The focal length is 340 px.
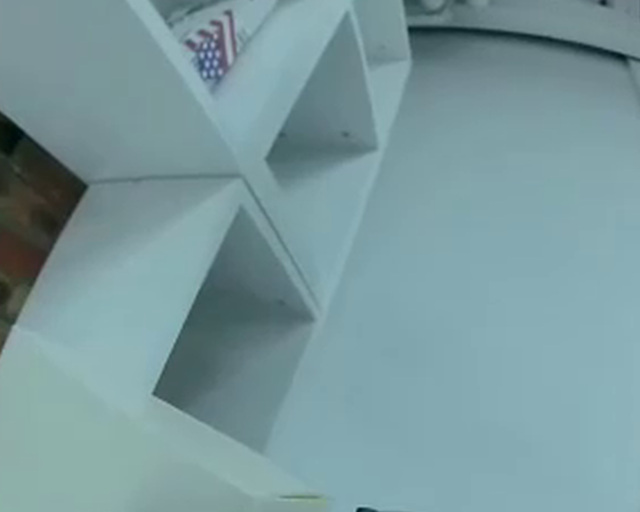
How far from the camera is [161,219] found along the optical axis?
10.88 inches

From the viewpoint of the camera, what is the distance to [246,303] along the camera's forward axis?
0.518 meters

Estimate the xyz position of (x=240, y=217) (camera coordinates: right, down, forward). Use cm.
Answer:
(-6.8, -3.5, 29.8)

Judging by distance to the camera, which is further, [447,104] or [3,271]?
[447,104]

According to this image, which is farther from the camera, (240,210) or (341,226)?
(341,226)

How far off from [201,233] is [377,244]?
490 millimetres

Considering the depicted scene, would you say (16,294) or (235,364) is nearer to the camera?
(16,294)

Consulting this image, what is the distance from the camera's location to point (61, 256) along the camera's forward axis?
29.9 cm

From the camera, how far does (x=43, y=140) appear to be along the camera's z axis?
0.290 meters

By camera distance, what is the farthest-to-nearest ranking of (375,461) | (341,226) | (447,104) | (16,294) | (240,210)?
(447,104) > (341,226) > (375,461) > (16,294) > (240,210)

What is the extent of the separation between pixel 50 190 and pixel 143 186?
0.181 meters

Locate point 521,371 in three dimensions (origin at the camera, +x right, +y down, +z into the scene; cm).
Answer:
(33.0, 16.4, 51.6)

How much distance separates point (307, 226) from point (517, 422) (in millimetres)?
447

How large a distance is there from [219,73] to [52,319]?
0.286 metres

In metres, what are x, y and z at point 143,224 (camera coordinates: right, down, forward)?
(-0.153, -0.034, 0.280)

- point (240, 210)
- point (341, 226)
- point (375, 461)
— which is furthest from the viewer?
point (341, 226)

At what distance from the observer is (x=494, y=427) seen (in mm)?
467

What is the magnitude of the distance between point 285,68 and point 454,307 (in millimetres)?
450

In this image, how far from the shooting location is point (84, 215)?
0.321m

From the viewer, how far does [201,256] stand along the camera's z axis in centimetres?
24.8

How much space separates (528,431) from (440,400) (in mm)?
145

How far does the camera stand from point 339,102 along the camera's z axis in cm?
56.7

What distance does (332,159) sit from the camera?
64.7cm
